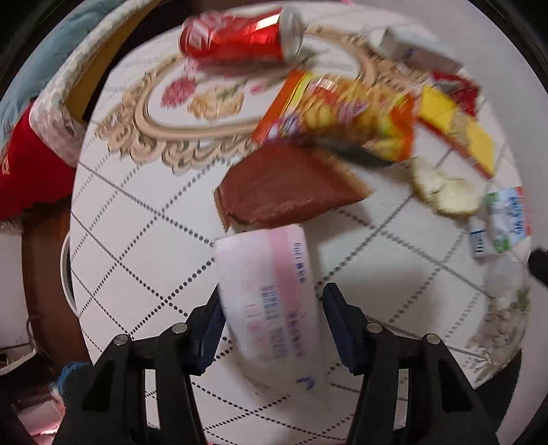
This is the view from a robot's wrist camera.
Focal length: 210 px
**The spot at 137,202 is how far from the camera?
(A) 15.6 cm
(B) 6.6 cm
(C) 10.2 cm**
A

**From the spot at 350,295, how far is the spot at 103,241?
(A) 22.6 cm
(B) 37.1 cm
(C) 60.8 cm**
A

**From this vantage point, how far off is the spot at 195,222?
(A) 14.8 cm
(B) 26.4 cm
(C) 4.6 cm
(D) 8.3 cm**
A

**Pick the farther one: the spot at 172,108 or the spot at 350,295.
(A) the spot at 350,295
(B) the spot at 172,108**
B

**If I'm looking through this camera, how far away is the spot at 103,241?
(A) 15.7 cm
(B) 71.7 cm
(C) 33.6 cm
(D) 153.1 cm**
A

